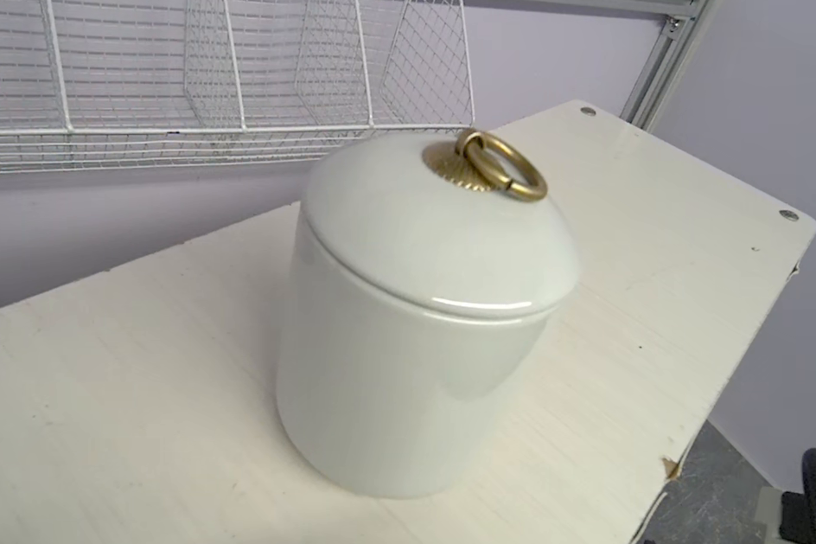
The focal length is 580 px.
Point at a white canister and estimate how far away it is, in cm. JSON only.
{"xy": [436, 255], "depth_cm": 13.0}
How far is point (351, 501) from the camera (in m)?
0.177
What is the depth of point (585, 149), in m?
0.406
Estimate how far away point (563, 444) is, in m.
0.210
